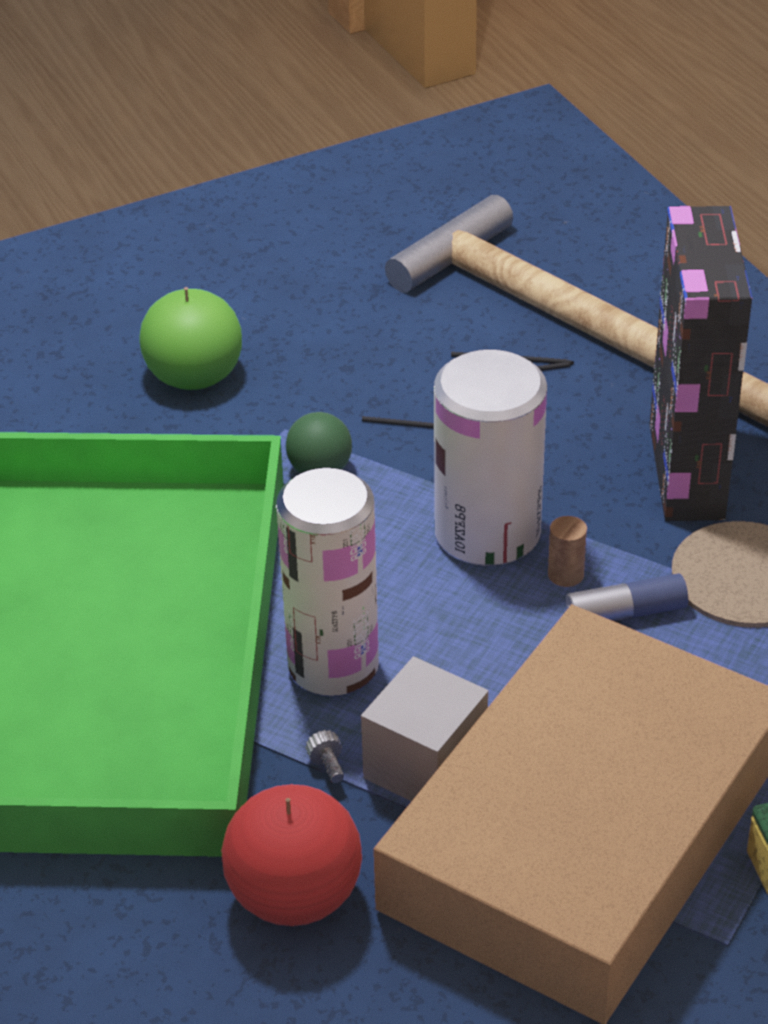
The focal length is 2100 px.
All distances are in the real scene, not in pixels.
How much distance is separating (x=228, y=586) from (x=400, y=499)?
13.3 centimetres

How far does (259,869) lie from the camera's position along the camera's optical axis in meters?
1.052

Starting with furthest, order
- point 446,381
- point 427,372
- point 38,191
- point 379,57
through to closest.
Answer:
1. point 379,57
2. point 38,191
3. point 427,372
4. point 446,381

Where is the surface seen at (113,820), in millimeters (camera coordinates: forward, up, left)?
(1108, -163, 143)

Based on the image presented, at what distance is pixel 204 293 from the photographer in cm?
140.7

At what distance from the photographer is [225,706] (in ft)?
3.944

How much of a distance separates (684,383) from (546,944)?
14.73 inches

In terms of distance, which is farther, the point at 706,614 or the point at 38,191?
the point at 38,191

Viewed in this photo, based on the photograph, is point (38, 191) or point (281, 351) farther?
point (38, 191)

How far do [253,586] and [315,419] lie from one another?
152 millimetres

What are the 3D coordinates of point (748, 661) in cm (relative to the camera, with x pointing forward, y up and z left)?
(122.6, -8.7, -21.2)

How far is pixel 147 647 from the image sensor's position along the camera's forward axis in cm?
123.9

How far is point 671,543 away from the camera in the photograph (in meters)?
1.305

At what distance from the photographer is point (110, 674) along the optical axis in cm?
122.3

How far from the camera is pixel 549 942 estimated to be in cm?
102.5

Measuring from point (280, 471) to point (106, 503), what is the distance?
4.44 inches

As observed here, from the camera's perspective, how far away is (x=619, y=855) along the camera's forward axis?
41.58 inches
